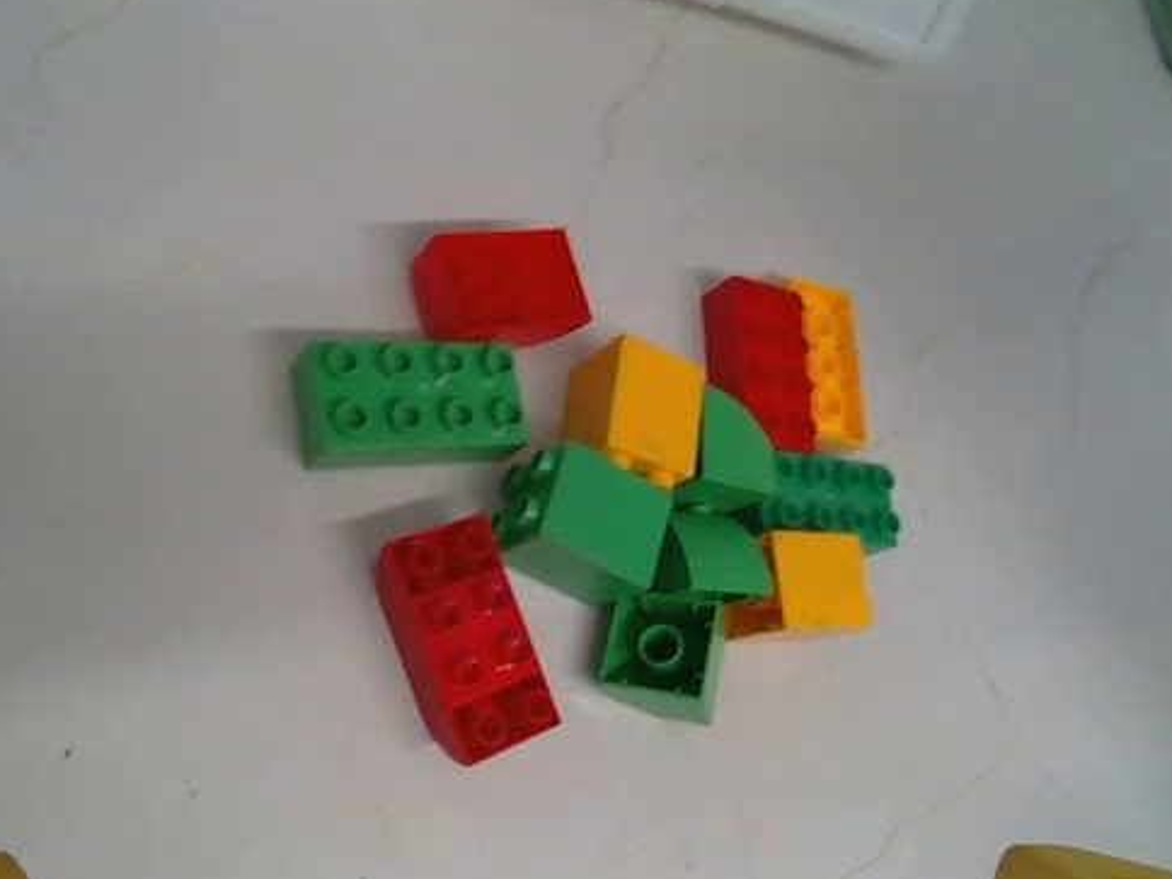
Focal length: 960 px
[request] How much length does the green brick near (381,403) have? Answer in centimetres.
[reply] 6.5 cm
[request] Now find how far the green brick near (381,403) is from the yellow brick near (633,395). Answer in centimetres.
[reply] 7.7 cm
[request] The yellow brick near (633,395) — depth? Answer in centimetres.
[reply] 28.5 cm
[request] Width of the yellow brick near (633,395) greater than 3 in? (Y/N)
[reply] N
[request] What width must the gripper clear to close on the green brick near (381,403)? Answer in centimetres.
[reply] 3.3 cm
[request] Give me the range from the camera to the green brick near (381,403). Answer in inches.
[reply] 10.2 in
